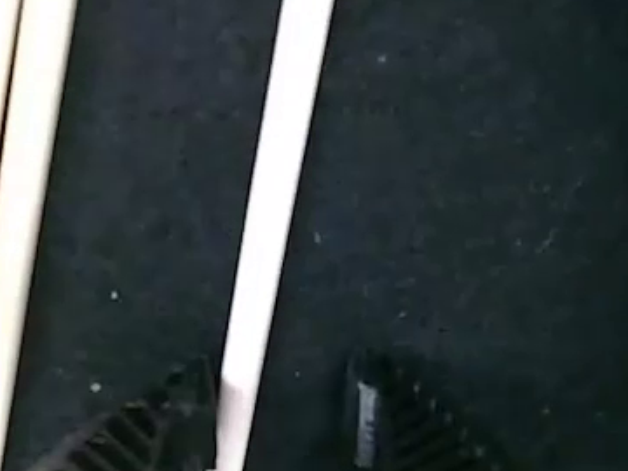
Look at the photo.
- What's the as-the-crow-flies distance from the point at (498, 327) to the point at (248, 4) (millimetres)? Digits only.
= 58
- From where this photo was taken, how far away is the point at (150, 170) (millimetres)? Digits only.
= 106
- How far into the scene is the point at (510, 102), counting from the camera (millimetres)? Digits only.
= 103
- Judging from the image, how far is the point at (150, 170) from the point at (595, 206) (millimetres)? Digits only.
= 60
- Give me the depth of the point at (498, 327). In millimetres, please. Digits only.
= 117
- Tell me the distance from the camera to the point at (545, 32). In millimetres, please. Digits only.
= 100
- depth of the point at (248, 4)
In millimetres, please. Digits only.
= 98
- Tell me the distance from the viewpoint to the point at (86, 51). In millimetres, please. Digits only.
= 99
